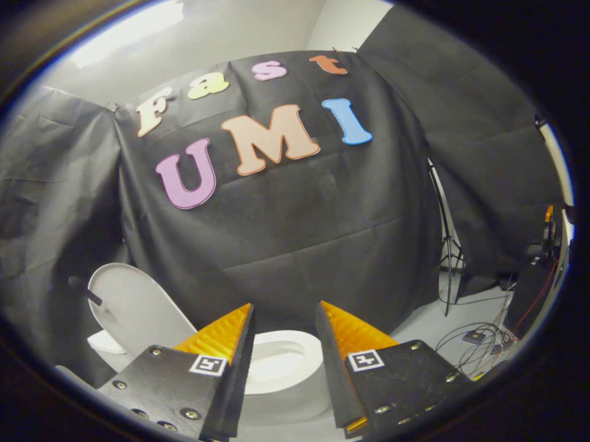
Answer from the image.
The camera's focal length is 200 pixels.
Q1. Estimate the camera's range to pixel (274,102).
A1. 77.4 centimeters

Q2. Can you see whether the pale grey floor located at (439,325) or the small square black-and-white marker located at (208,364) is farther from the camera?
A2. the pale grey floor

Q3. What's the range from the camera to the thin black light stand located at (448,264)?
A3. 89.9 centimeters

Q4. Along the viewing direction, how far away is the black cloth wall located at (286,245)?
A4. 76.6 centimeters

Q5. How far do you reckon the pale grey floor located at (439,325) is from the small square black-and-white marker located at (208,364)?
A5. 126.2 centimeters

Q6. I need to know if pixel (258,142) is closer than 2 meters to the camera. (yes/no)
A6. yes

